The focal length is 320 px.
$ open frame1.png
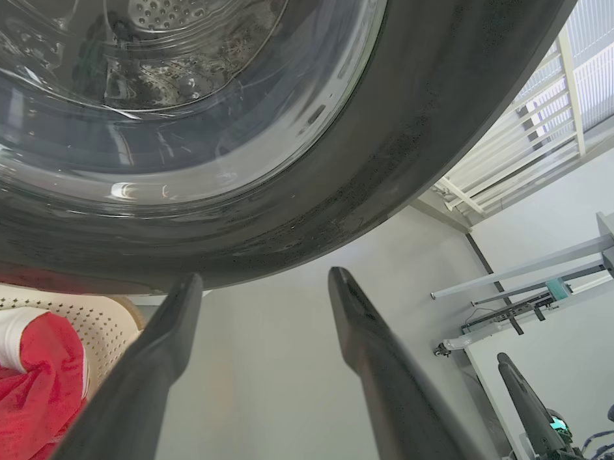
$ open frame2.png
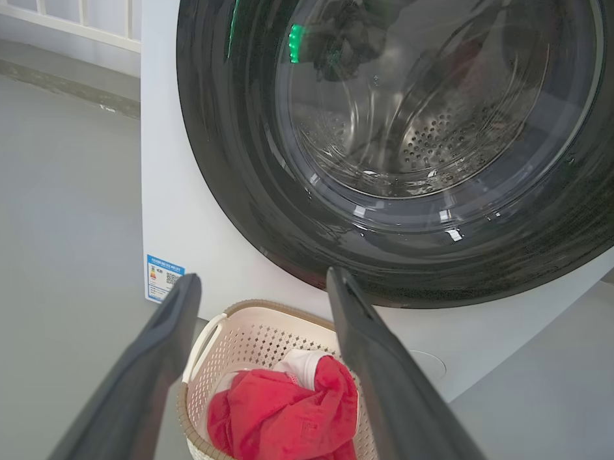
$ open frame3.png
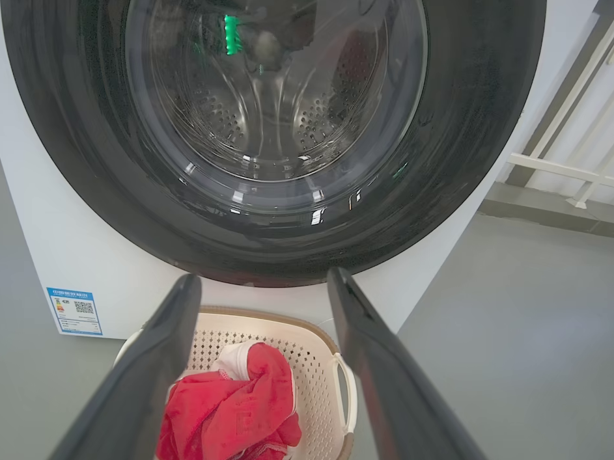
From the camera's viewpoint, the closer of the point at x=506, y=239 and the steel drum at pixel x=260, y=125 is the steel drum at pixel x=260, y=125.
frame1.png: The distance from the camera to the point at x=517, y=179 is 7 feet.
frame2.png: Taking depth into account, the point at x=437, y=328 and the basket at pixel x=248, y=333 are 1 foot apart.
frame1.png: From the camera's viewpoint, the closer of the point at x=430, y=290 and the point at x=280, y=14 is the point at x=280, y=14.
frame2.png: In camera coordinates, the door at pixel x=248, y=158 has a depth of 1 foot.
